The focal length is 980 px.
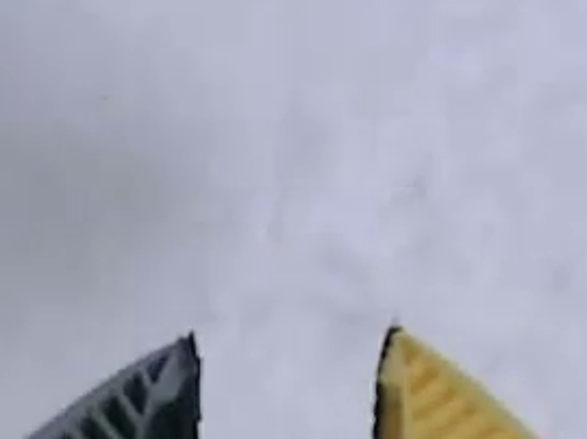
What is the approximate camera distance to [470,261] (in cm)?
19.1

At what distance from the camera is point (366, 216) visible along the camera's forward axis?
0.194 metres

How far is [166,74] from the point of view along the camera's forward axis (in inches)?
7.92

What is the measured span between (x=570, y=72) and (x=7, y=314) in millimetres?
123

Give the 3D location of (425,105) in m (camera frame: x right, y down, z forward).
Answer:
(0.026, -0.023, 0.195)

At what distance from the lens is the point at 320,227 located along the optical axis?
0.195 meters

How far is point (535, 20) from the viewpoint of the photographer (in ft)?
0.636

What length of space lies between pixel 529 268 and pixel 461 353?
0.068 feet

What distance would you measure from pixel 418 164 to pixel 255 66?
0.127 feet

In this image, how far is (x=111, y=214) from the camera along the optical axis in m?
0.200

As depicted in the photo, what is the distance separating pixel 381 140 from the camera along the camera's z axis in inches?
7.67

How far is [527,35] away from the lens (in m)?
0.194

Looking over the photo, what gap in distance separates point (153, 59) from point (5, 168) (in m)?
0.038

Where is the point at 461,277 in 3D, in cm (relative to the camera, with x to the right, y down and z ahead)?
(3.3, 1.1, 19.1)

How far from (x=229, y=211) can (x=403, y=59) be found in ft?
0.151

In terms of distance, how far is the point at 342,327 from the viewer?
0.192 m

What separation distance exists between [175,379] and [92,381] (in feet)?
0.259

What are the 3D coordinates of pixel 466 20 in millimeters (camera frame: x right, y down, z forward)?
(34, -39, 195)
